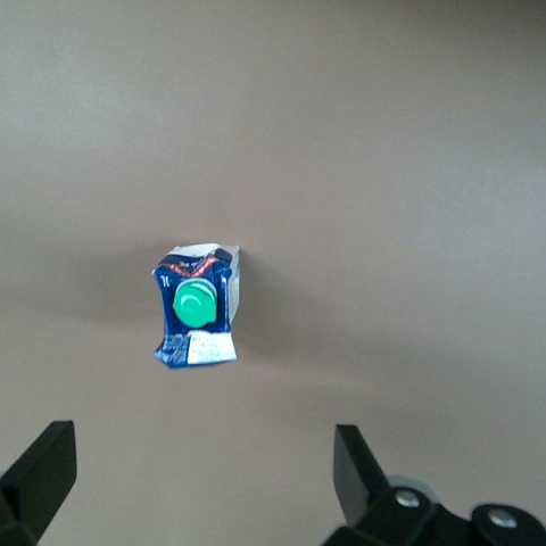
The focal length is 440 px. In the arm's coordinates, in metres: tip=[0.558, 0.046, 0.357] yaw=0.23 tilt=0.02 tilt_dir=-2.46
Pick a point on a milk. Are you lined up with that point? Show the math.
Milk: at (197, 308)
Where the gripper would land: (225, 328)
Error right in the image: about -0.020 m
Error up in the image: about 0.016 m
Image right, in the arm's axes = (cos(yaw), sin(yaw)) = (cos(0.23), sin(0.23)) = (0.974, 0.228)
Image up, in the arm's axes = (-sin(yaw), cos(yaw)) = (-0.228, 0.974)
Move = error right * image right + error up * image up = -0.020 * (0.974, 0.228) + 0.016 * (-0.228, 0.974) = (-0.023, 0.011) m
New position = tip + move = (0.558, 0.046) + (-0.023, 0.011) = (0.535, 0.057) m
Length of the move = sqrt((-0.023)^2 + 0.011^2) = 0.025 m
Lined up (within 0.02 m)? 0.025 >= 0.02, so no
